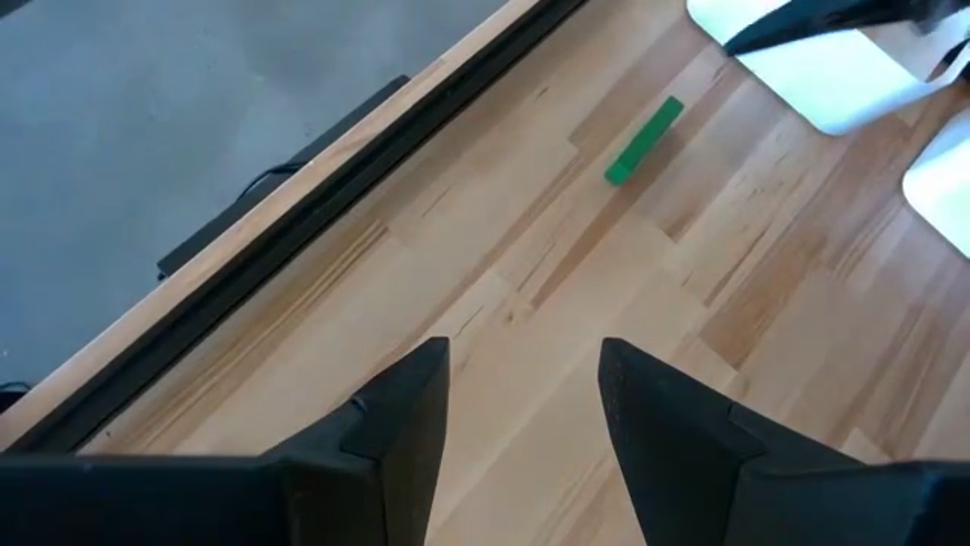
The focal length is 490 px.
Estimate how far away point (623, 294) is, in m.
0.349
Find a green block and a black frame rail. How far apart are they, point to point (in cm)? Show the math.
Green block: pixel (628, 161), depth ≈ 35.5 cm
Black frame rail: pixel (106, 395), depth ≈ 27.9 cm
Difference across the image ≈ 35.4 cm
Depth difference = 35.5 - 27.9 = 7.6 cm
Straight-line distance = √(difference across the image² + depth difference²) = √(35.4² + 7.6²) = 36.2 cm
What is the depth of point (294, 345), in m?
0.311
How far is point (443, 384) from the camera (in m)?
0.093
